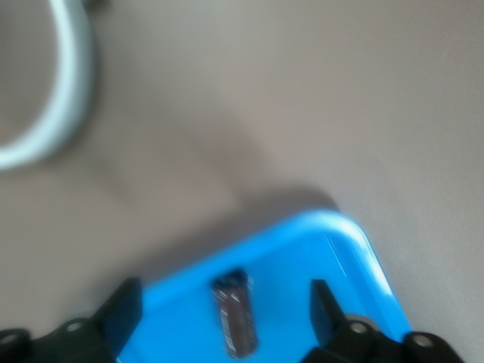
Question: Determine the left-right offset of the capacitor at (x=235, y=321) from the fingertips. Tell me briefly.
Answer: 0.3 cm right, approximately.

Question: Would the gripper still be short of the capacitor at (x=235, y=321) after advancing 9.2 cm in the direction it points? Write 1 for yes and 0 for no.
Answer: 0

